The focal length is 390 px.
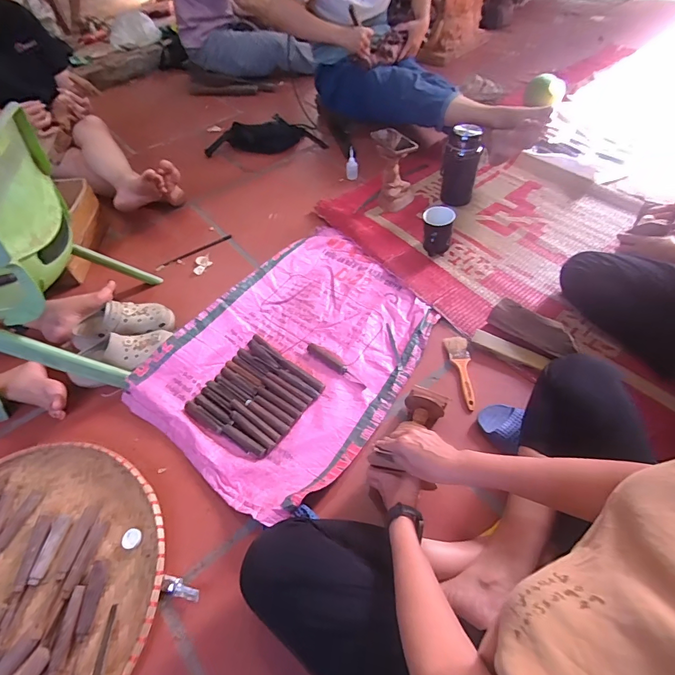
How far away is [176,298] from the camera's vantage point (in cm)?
107.4

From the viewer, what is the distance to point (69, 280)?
109.7 cm

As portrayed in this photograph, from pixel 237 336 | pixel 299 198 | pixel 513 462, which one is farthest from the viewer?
pixel 299 198

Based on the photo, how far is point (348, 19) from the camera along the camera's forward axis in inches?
48.91

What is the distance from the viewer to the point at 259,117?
1.761m

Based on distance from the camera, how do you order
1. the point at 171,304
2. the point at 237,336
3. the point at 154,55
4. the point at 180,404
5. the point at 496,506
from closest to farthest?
the point at 496,506 → the point at 180,404 → the point at 237,336 → the point at 171,304 → the point at 154,55

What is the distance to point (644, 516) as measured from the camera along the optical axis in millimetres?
260

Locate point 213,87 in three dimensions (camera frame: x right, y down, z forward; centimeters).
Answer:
(-61.0, -122.9, 190.2)

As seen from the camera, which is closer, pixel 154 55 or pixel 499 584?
pixel 499 584

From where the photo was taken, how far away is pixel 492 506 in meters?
0.656

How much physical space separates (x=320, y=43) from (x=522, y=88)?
1019 mm

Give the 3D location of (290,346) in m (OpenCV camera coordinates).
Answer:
(-0.110, 0.021, 0.908)

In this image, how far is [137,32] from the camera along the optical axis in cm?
215.2

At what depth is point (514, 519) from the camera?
1.888 ft

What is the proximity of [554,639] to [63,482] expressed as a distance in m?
0.847

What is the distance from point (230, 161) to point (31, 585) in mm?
1348

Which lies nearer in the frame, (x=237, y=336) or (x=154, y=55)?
(x=237, y=336)

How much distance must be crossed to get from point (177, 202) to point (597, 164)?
53.56 inches

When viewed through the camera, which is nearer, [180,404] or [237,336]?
[180,404]

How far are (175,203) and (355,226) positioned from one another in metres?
0.598

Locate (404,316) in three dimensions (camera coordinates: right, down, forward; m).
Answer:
(0.161, -0.051, 0.934)

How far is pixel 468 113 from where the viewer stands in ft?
3.992

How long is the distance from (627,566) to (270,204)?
121.2 centimetres
